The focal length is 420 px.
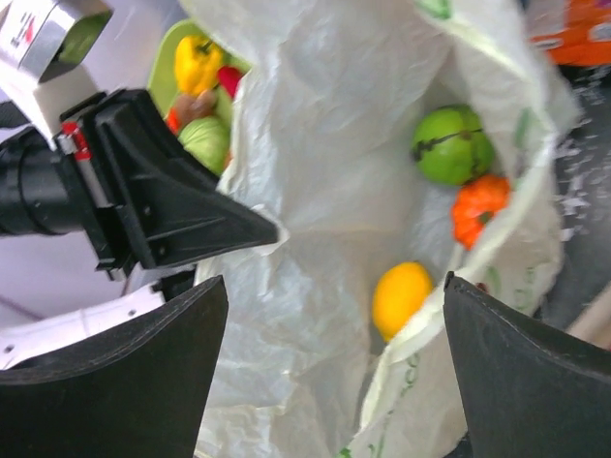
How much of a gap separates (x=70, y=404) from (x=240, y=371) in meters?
0.225

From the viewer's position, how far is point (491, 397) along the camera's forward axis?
0.327 ft

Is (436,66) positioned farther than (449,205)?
No

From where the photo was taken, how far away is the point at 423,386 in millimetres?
247

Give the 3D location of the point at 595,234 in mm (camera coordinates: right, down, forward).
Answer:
(273, 5, 372)

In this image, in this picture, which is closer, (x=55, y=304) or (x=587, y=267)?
(x=587, y=267)

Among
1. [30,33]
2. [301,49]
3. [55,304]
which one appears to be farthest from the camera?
[55,304]

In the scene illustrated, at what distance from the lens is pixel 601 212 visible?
1.214 ft

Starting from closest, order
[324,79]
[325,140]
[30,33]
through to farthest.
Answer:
[30,33] → [324,79] → [325,140]

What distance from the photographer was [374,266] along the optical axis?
431 mm

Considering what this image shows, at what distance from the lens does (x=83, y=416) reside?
69 millimetres

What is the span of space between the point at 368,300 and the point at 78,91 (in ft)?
1.004

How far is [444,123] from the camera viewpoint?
0.389 m

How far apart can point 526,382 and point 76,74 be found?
248 millimetres

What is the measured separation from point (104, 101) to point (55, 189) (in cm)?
5.6

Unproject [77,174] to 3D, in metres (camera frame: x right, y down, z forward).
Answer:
(-0.117, -0.028, 0.227)

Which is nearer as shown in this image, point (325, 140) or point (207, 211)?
point (207, 211)

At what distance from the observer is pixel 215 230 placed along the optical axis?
0.884ft

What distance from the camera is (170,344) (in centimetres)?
10.1

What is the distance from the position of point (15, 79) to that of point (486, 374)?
23.0 centimetres

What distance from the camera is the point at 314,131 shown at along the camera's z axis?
29.2 centimetres

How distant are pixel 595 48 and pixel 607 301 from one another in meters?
0.224

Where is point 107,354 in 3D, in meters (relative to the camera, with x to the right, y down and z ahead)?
(-0.037, 0.024, 0.082)
